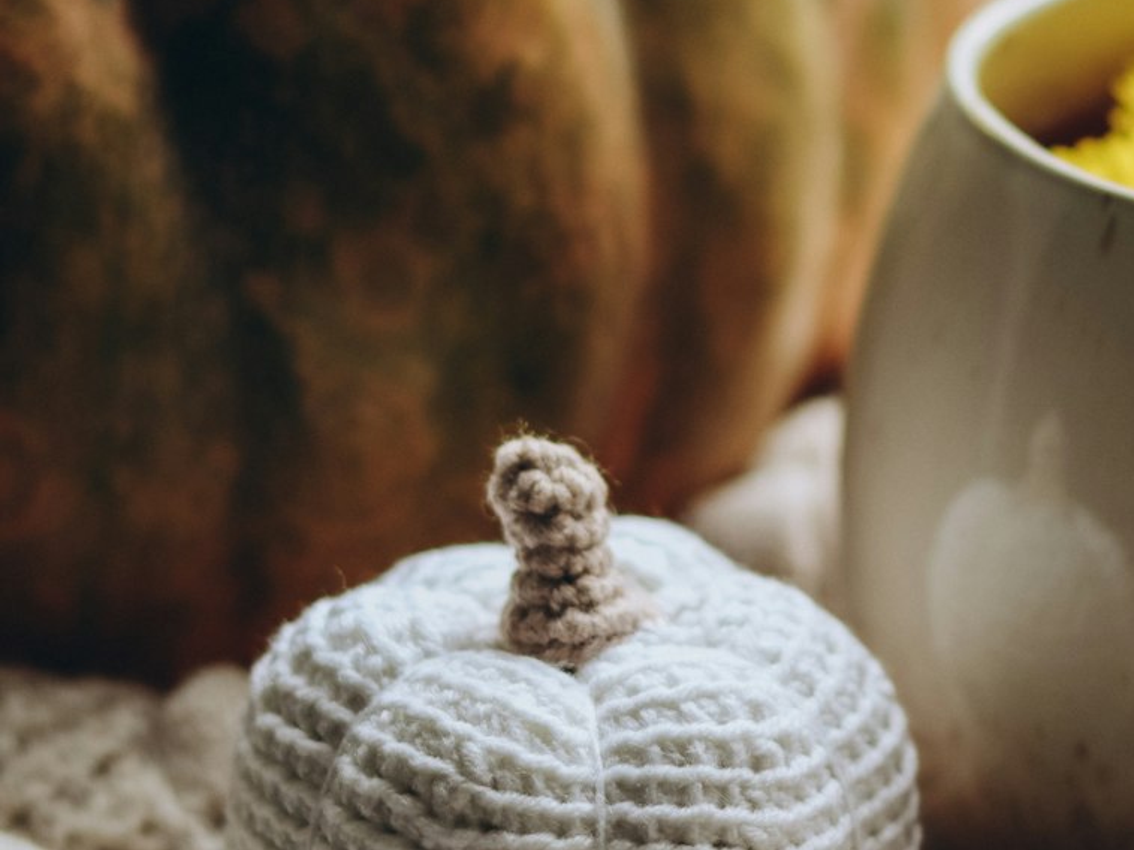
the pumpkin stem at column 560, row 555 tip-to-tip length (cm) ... 2.5
